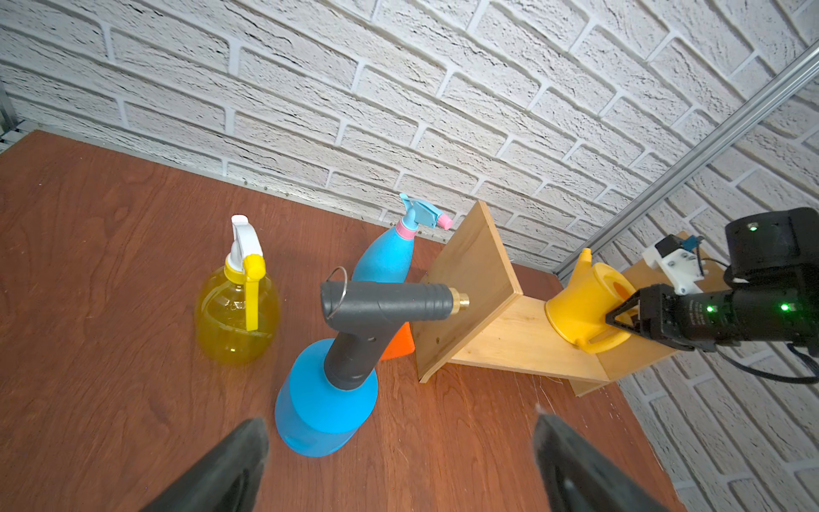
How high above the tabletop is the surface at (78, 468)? 0.0 inches.
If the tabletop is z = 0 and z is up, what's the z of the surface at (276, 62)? 7.9 inches.
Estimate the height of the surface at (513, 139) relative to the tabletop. 9.7 inches.
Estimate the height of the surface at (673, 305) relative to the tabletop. 9.9 inches.
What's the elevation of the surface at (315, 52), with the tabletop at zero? 9.2 inches.
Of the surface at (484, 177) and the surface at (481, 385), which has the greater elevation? The surface at (484, 177).
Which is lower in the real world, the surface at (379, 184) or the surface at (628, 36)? The surface at (379, 184).
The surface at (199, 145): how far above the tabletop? 1.2 inches.
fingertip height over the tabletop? 11.5 inches.
